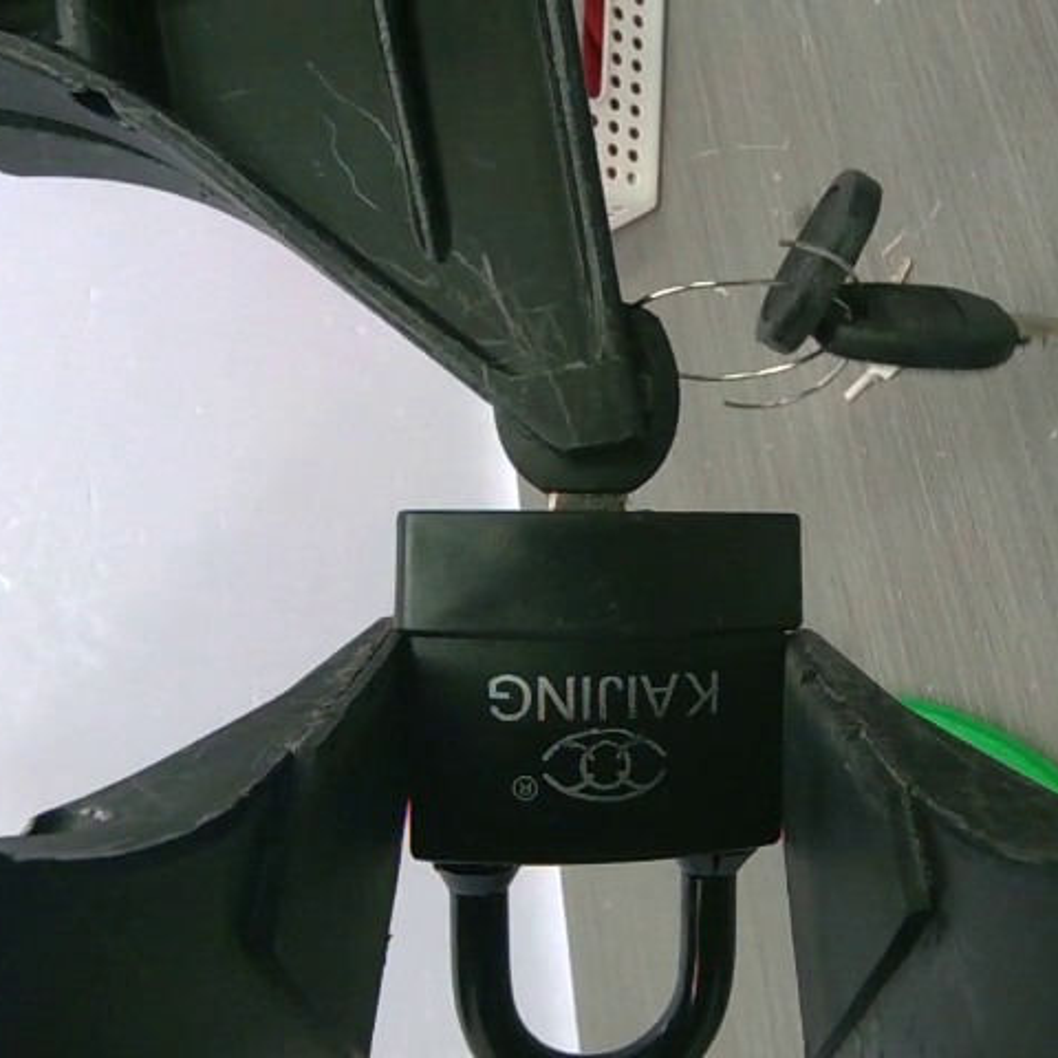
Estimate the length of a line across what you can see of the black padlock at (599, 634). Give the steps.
Real size ≈ 4.5 cm
Edges: (599, 512), (599, 860)
Apparent size = 860 − 512 = 348 px
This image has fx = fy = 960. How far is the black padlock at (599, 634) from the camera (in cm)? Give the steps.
Distance = focal length × real size ÷ apparent size = 960 × 4.5 ÷ 348 = 12.4 cm
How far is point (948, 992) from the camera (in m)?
0.070
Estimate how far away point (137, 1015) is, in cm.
6.2
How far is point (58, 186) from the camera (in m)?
0.738
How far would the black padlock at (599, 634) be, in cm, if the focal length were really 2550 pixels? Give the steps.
Distance = focal length × real size ÷ apparent size = 2550 × 4.5 ÷ 348 = 33.0 cm
